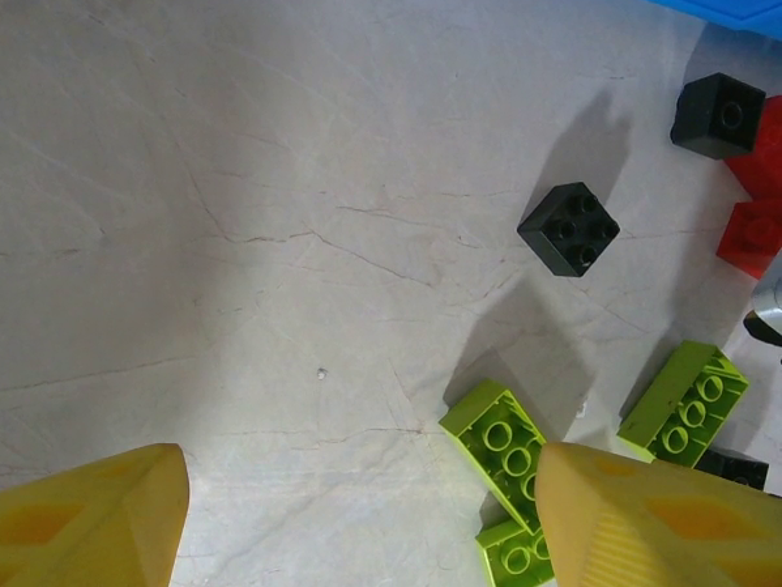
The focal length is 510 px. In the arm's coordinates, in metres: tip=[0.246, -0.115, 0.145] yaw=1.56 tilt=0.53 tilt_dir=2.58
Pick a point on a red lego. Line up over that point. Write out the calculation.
Red lego: pixel (751, 242)
Going straight down, the gripper lands at: (269, 358)
Gap right in the picture: about 0.245 m
Gap up in the picture: about 0.050 m
Picture right, in the arm's axes = (cos(yaw), sin(yaw)) = (cos(1.56), sin(1.56)) = (0.011, 1.000)
Picture up, in the arm's axes = (-sin(yaw), cos(yaw)) = (-1.000, 0.011)
Move = gap right * picture right + gap up * picture up = 0.245 * (0.011, 1.000) + 0.050 * (-1.000, 0.011) = (-0.047, 0.246) m
Goal = tip + move = (0.246, -0.115) + (-0.047, 0.246) = (0.199, 0.131) m
Length of the move = sqrt((-0.047)^2 + 0.246^2) = 0.250 m
Lined up to begin with (within 0.02 m)? 0.250 >= 0.02, so no
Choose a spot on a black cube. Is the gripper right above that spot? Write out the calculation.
Black cube: pixel (719, 109)
Going straight down, the gripper lands at: (269, 358)
Gap right in the picture: about 0.212 m
Gap up in the picture: about 0.112 m
Picture right, in the arm's axes = (cos(yaw), sin(yaw)) = (cos(1.56), sin(1.56)) = (0.011, 1.000)
Picture up, in the arm's axes = (-sin(yaw), cos(yaw)) = (-1.000, 0.011)
Move = gap right * picture right + gap up * picture up = 0.212 * (0.011, 1.000) + 0.112 * (-1.000, 0.011) = (-0.110, 0.213) m
Goal = tip + move = (0.246, -0.115) + (-0.110, 0.213) = (0.136, 0.098) m
Length of the move = sqrt((-0.110)^2 + 0.213^2) = 0.240 m
Lined up (within 0.02 m)? 0.240 >= 0.02, so no
